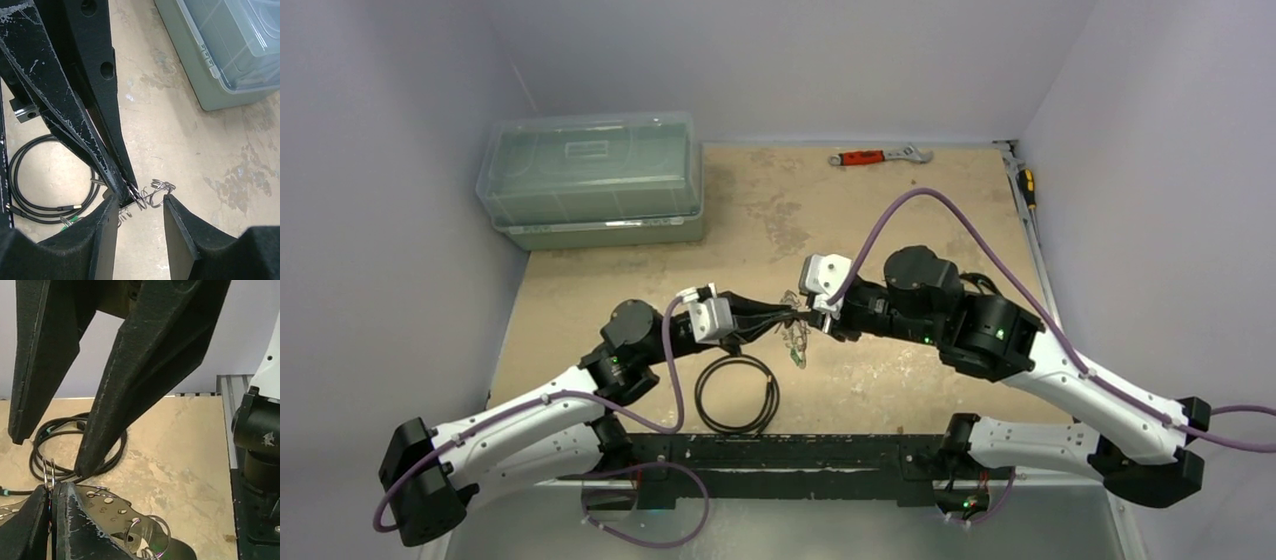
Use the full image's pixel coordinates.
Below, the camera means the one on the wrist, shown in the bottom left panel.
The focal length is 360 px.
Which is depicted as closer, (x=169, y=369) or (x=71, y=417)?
(x=169, y=369)

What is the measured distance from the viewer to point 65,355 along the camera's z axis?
149 mm

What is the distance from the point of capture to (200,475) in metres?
0.558

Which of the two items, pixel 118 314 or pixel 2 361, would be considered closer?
pixel 118 314

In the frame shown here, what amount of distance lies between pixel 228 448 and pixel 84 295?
0.496 meters

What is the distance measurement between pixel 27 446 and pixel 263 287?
1.645 ft

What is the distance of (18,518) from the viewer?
0.334 ft

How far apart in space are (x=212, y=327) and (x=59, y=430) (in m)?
0.563

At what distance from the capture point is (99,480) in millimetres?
561

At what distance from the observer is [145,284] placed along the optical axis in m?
0.109

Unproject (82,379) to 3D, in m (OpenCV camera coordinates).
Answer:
(-0.131, -0.091, 0.798)

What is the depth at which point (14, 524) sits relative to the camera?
0.096 metres

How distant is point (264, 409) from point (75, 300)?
334 mm

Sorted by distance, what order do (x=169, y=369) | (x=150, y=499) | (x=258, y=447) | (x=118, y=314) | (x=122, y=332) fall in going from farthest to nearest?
1. (x=150, y=499)
2. (x=258, y=447)
3. (x=118, y=314)
4. (x=169, y=369)
5. (x=122, y=332)

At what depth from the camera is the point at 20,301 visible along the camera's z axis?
0.392ft

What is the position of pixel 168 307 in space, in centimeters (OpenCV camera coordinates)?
(0.8, -3.3, 11.0)

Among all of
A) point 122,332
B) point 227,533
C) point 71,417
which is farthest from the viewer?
point 71,417

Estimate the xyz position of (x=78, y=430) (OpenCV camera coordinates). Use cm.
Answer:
(-11.8, 2.0, 67.0)

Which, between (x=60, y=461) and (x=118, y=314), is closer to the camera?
(x=118, y=314)

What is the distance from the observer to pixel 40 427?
2.284 feet

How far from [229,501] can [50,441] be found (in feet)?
1.077

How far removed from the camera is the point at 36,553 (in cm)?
8.3

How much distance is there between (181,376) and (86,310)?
0.050m
